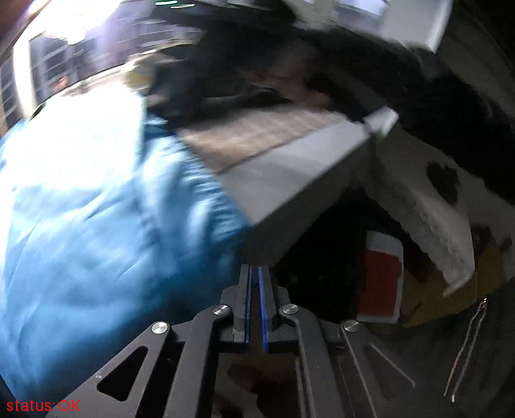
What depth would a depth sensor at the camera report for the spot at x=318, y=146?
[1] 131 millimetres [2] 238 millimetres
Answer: [2]
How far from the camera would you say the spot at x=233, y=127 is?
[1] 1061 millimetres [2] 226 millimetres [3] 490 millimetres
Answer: [2]
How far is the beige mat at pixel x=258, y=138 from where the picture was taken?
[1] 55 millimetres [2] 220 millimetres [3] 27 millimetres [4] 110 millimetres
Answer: [2]
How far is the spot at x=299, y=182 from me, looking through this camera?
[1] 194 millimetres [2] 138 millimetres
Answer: [1]
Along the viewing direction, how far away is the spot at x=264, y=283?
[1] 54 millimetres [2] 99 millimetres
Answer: [2]
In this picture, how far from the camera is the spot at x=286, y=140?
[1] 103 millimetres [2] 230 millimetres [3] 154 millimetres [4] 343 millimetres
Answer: [2]
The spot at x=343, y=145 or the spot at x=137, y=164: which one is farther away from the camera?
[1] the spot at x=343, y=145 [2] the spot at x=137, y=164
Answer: [1]
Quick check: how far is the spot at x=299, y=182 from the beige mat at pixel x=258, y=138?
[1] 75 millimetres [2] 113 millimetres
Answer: [1]
